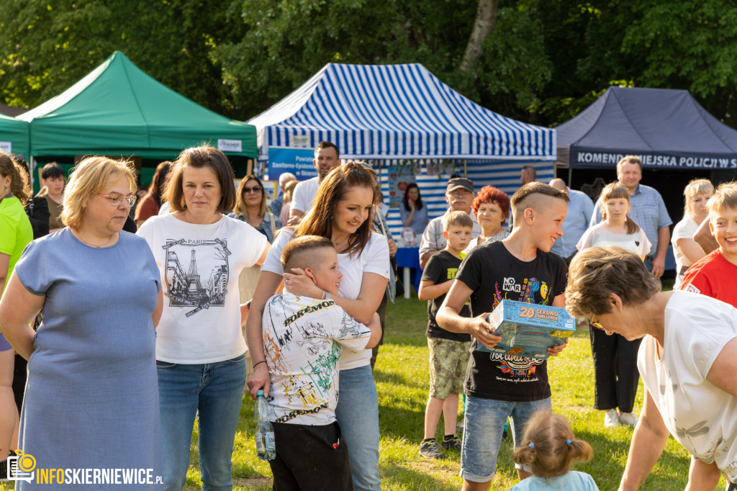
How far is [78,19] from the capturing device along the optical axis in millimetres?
20906

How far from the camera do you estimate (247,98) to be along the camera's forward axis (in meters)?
21.9

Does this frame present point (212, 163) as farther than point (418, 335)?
No

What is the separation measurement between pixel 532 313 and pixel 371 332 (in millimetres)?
655

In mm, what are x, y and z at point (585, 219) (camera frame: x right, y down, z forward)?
(2552, -309, 8594)

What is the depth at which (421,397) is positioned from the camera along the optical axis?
6508 mm

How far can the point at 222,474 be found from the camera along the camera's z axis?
128 inches

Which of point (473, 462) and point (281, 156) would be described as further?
point (281, 156)

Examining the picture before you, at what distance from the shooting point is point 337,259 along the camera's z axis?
2912mm

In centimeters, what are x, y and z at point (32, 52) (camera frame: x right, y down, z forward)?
(-985, -564, 2139)

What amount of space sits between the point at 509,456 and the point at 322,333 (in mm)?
2633

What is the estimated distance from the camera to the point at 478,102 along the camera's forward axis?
65.3 ft

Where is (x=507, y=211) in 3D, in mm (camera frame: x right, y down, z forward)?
(982, -242, 5180)

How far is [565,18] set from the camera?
21891 millimetres

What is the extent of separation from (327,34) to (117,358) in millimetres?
17350

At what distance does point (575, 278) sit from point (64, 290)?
1.76 m

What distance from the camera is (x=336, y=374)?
2.90m

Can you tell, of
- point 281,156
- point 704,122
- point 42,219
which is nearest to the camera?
point 42,219

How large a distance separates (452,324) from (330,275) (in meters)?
0.71

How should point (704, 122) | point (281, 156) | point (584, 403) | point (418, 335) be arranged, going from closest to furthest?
1. point (584, 403)
2. point (418, 335)
3. point (281, 156)
4. point (704, 122)

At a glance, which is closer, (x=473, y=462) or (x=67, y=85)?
(x=473, y=462)

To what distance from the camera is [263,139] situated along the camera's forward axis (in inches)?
407

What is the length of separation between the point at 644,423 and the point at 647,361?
0.32 m
